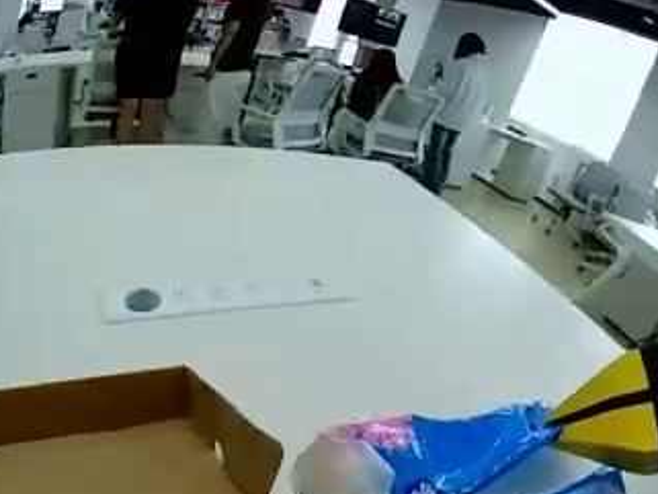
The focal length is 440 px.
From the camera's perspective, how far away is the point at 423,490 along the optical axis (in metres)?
0.116

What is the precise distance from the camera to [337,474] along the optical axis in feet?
0.394

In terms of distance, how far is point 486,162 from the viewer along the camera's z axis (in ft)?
15.585

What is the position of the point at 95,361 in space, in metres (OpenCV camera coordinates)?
(-0.215, 0.090, 0.342)

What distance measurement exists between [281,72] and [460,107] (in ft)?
5.098

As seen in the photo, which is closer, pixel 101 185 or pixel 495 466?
pixel 495 466

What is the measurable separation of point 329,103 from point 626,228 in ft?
6.231

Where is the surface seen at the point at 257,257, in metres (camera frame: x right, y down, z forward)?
(-0.094, 0.011, 0.564)

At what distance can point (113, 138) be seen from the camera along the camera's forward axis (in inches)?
102.89

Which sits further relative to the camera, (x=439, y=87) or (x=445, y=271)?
(x=439, y=87)

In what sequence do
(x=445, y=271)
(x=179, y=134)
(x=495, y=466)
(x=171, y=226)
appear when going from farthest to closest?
(x=179, y=134)
(x=445, y=271)
(x=171, y=226)
(x=495, y=466)

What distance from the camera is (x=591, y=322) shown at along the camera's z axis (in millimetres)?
649

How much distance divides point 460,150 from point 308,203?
12.172ft

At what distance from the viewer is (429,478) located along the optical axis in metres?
0.120

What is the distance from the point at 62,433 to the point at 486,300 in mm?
569

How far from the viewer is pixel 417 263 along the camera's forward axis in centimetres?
66.2

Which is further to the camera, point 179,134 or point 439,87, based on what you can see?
point 439,87

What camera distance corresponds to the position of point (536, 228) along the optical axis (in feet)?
12.659

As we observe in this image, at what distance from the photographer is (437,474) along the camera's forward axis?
0.122m

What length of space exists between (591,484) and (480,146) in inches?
177.52

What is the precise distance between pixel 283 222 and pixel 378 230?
0.167 meters

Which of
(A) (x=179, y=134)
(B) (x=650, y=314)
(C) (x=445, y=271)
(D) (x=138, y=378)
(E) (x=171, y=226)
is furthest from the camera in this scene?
(A) (x=179, y=134)

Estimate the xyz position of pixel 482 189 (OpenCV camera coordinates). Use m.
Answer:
(1.673, -0.684, 4.603)
